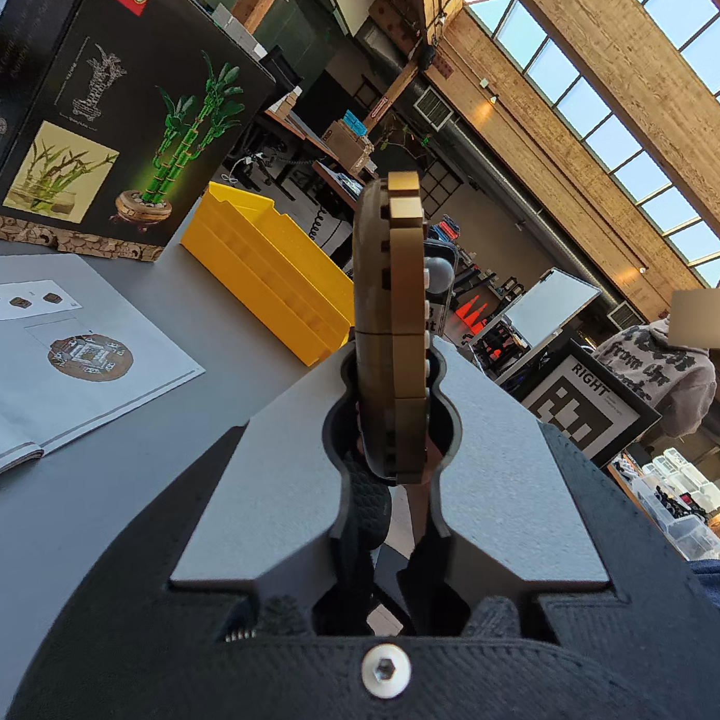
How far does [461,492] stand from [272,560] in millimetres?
35

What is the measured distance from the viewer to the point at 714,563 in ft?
1.151

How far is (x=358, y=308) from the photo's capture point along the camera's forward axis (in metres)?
0.108

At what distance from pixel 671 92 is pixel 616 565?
5.067 metres

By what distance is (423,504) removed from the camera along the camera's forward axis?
17.45 inches

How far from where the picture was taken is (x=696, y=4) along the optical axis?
14.587ft

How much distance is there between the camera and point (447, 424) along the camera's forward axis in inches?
3.86

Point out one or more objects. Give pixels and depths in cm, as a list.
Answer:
- lego box (78, 108): 37.5 cm

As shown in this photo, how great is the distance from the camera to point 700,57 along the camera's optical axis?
14.855 ft

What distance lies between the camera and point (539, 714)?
0.043 meters

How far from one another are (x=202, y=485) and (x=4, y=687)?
0.725 feet

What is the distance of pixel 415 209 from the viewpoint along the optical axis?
0.107 metres

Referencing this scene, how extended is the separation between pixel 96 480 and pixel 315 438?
0.282 meters

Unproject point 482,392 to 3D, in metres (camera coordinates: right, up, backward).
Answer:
(0.031, -0.009, -0.102)

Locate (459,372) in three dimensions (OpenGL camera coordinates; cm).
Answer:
(2.8, -0.4, -11.1)
